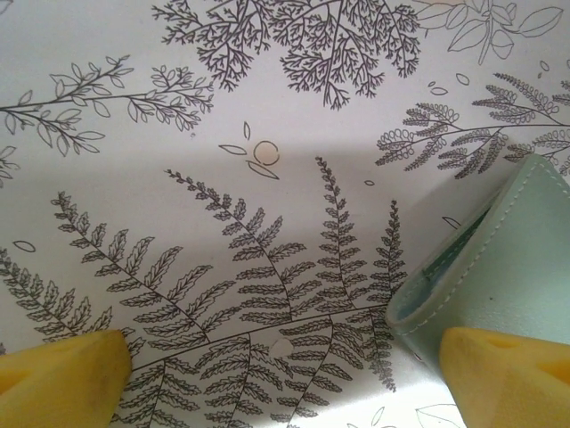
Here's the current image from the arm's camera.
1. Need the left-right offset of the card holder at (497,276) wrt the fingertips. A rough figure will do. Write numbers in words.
Right: two inches.
